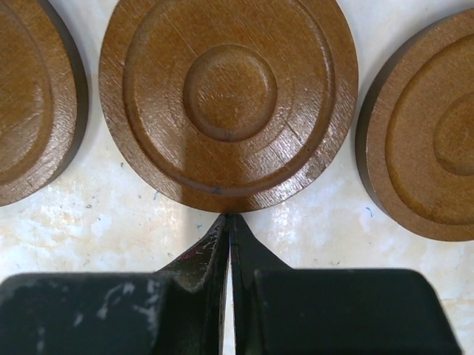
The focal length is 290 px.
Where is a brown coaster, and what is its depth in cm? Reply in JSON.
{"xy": [43, 103], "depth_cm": 12.1}
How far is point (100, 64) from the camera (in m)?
0.12
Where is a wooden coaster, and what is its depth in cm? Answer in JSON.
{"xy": [415, 147], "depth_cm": 13.5}
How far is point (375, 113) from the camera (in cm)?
12.7
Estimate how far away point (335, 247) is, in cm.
16.0
